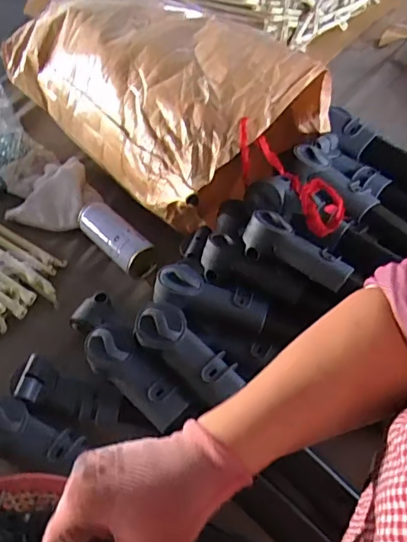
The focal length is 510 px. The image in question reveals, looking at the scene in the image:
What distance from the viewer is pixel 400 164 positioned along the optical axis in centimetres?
89.0

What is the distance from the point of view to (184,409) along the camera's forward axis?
63.7cm

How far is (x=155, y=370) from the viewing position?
25.76 inches

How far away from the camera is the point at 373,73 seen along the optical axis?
1.247 meters

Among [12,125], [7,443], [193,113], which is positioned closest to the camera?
[7,443]

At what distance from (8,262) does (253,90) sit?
1.590ft

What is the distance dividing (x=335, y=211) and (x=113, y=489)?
0.597 m

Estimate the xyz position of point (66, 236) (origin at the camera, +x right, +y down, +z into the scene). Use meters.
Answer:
(-0.253, -0.063, 0.932)

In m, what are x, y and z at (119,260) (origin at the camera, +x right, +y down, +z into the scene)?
(-0.144, -0.017, 0.862)

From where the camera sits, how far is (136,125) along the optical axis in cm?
87.0

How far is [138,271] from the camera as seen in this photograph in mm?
857

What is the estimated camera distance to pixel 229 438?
312mm

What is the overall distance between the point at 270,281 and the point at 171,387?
8.65 inches

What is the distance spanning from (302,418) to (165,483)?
10.0 centimetres

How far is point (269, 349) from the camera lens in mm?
695

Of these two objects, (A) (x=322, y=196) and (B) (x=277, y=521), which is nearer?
(B) (x=277, y=521)

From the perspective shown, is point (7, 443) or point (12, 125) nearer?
point (7, 443)

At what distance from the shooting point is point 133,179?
894 millimetres

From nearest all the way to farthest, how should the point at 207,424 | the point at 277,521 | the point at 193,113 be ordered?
the point at 207,424, the point at 277,521, the point at 193,113

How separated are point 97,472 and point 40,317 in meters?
0.539

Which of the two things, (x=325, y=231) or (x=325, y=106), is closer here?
(x=325, y=231)

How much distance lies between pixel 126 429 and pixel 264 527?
21.6cm

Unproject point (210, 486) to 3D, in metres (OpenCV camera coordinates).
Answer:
(0.004, 0.133, 0.305)
